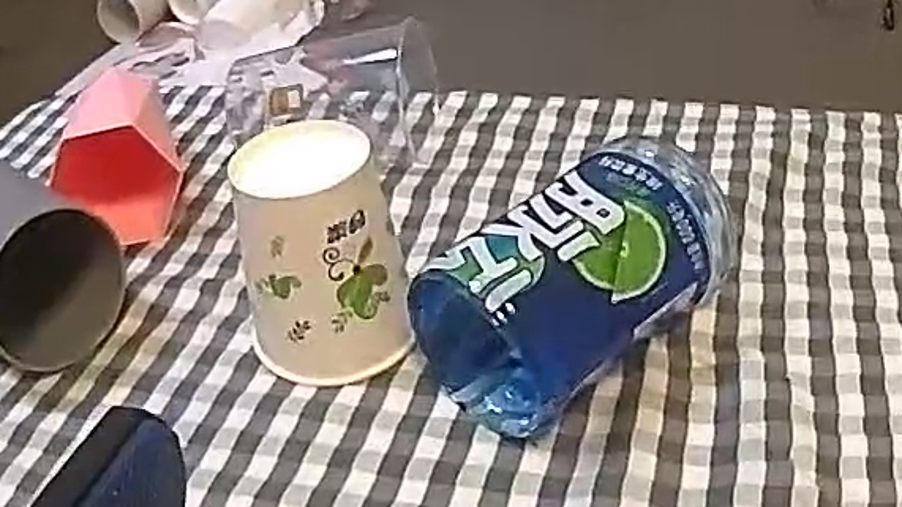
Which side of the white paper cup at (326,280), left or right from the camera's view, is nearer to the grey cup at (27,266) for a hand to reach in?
left
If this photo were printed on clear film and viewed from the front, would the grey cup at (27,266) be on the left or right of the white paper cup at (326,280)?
left
